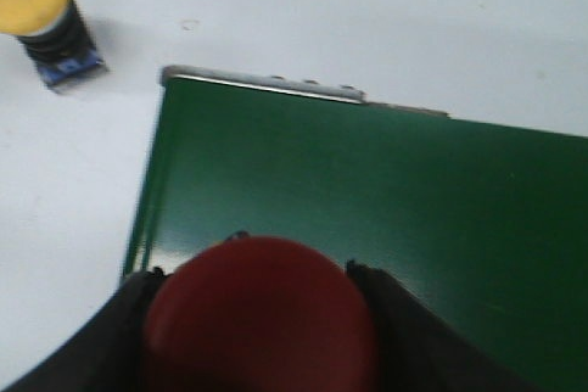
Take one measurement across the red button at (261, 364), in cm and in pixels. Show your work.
Actual span ~ 3.7 cm
Opposite edges: (145, 364), (374, 364)
Span in pixels = 374 - 145 = 229 px
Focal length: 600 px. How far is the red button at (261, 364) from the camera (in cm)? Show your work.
Depth = focal length * actual span / span in pixels = 600 * 3.7 / 229 = 9.7 cm
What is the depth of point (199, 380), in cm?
9.4
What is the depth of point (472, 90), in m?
0.30
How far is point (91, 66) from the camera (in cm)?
28.9
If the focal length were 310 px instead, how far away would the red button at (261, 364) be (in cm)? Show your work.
Depth = focal length * actual span / span in pixels = 310 * 3.7 / 229 = 5.0 cm
